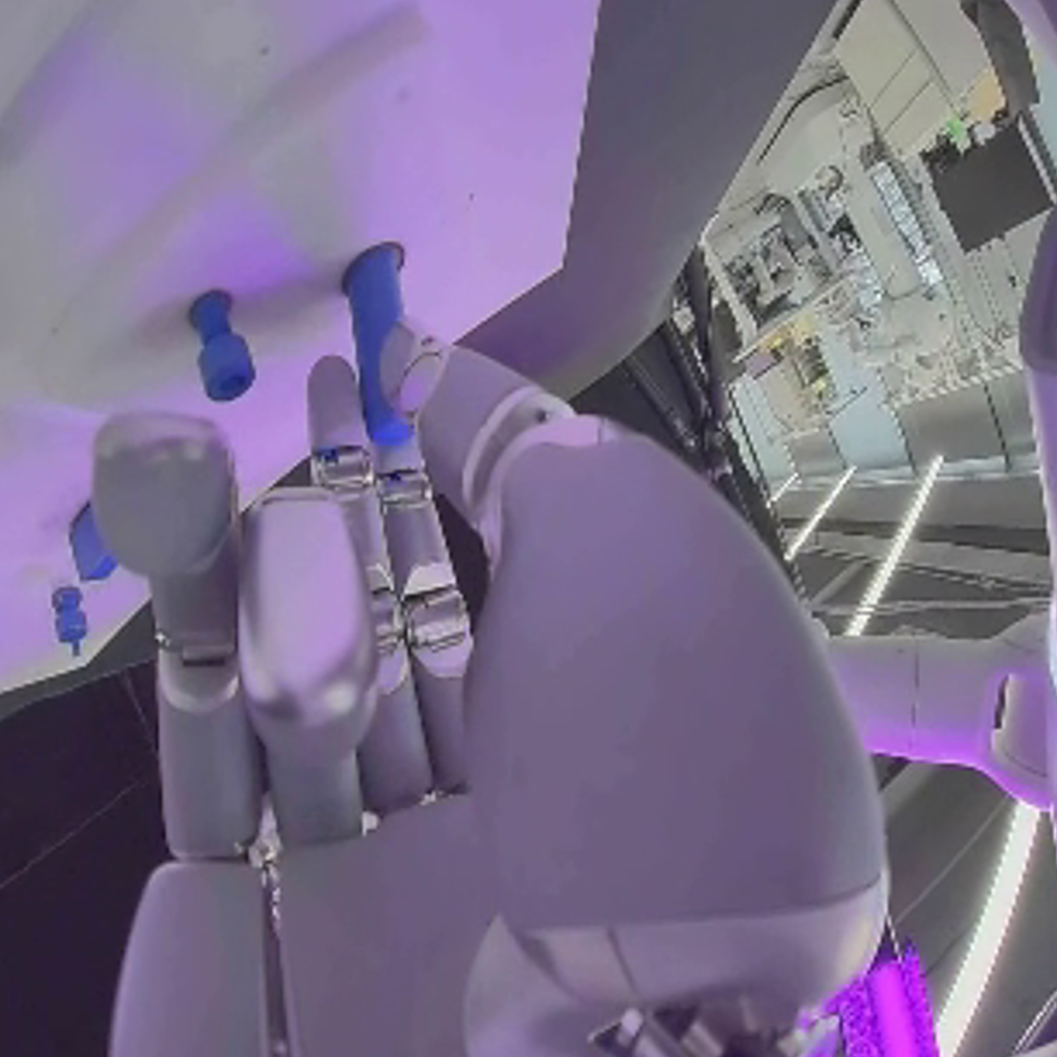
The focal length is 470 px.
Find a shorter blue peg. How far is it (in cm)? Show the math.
Position in the image: (226, 347)
Edge pixels: (211, 291), (232, 399)
Size in pixels = √((232 − 211)² + (399 − 291)²) = 110 px
True size ≈ 2.3 cm
Depth = focal length × true size / size in pixels = 470 × 2.3 / 110 = 9.8 cm
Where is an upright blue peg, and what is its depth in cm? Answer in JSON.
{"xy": [374, 329], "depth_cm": 12.5}
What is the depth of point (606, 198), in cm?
20.0
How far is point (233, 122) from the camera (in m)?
0.07
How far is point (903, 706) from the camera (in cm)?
31.0
